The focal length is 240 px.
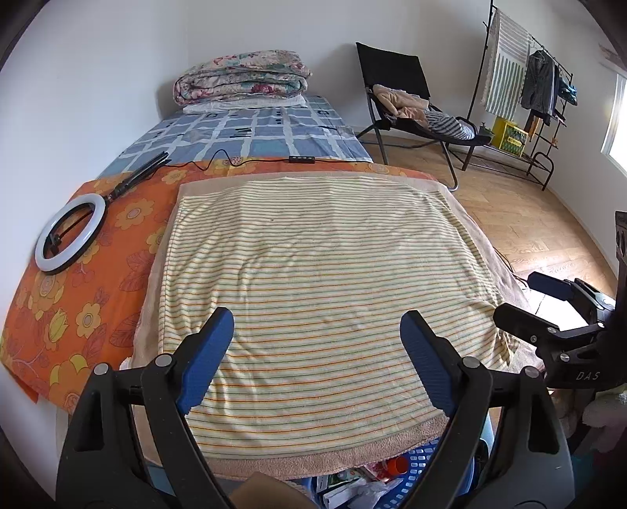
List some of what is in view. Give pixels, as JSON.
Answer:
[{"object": "beige towel", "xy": [321, 462]}, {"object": "orange sheet", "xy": [86, 282]}, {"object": "orange cap", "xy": [397, 466]}]

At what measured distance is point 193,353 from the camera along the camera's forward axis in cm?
7.7

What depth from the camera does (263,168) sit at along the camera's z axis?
1.859 feet

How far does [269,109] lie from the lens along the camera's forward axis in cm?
111.8

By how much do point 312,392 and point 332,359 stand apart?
0.046 meters

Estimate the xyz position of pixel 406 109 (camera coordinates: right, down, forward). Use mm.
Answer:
(521, -776, 1134)

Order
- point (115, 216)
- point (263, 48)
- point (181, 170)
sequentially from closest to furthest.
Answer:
point (115, 216) < point (181, 170) < point (263, 48)

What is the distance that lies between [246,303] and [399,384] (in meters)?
0.217

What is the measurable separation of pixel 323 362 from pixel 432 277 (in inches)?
9.00

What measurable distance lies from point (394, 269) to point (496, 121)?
212.4 centimetres

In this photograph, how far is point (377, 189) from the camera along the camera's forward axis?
0.518m

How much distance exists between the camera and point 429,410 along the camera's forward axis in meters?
0.214

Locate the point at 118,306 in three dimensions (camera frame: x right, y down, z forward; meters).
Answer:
(-0.300, 0.092, 0.273)

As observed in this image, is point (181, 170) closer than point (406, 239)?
No

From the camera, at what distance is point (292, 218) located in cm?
42.2

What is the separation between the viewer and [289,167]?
0.584 m

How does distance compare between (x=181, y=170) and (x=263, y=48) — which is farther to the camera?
(x=263, y=48)

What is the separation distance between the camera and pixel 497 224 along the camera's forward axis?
1.104m
